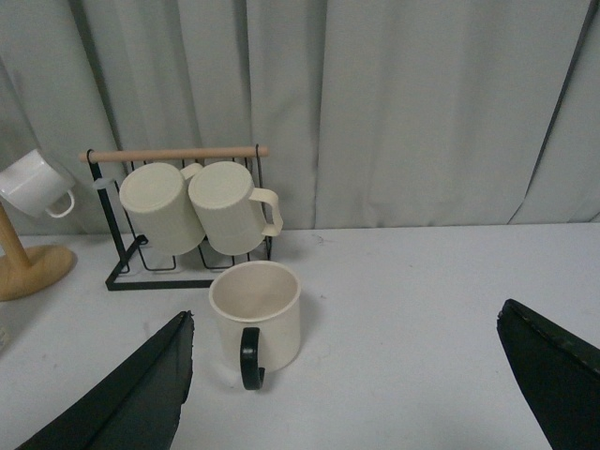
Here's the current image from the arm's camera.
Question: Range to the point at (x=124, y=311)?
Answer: 48.1cm

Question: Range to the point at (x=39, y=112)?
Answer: 50.5cm

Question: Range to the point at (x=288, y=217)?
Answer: 62.4cm

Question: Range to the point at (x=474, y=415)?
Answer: 34.9cm

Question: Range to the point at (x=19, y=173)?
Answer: 48.1cm

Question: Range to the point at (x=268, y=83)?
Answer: 48.3cm

